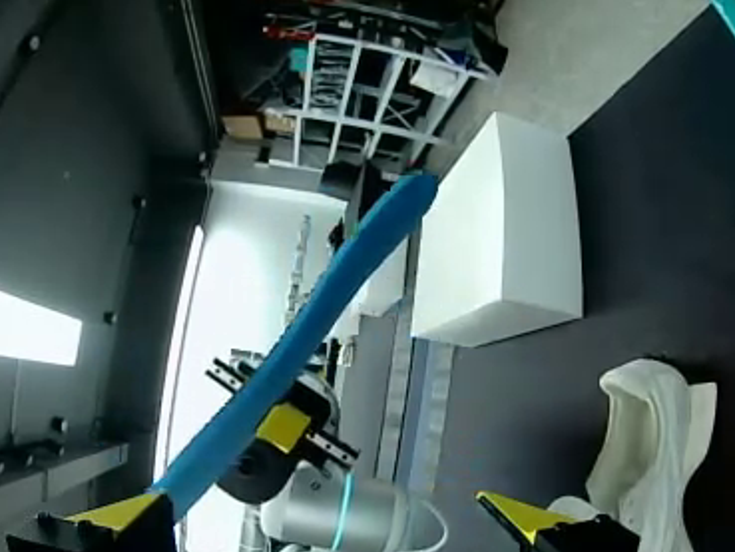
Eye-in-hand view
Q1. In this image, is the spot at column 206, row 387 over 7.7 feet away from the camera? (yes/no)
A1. yes

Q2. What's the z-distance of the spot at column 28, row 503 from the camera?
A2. 6.4 feet

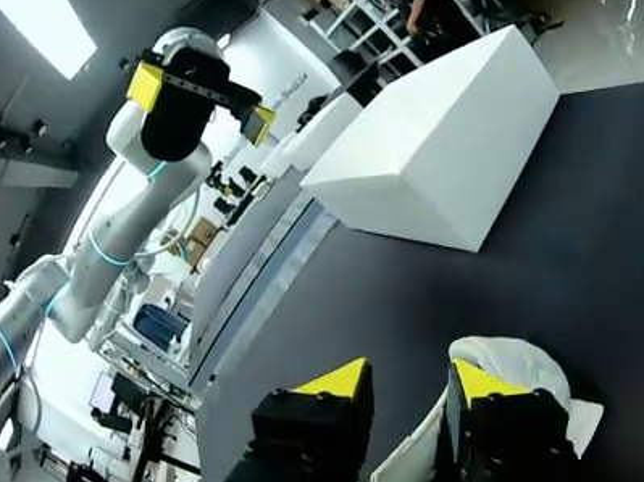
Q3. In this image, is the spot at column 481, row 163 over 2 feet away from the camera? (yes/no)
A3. no

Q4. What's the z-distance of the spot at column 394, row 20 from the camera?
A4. 11.2 feet

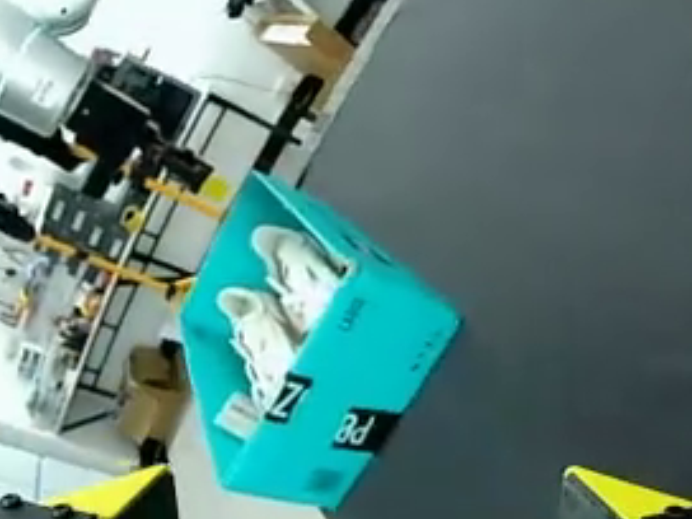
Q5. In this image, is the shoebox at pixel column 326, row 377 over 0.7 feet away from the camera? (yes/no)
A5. yes

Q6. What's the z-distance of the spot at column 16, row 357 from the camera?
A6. 10.5 feet

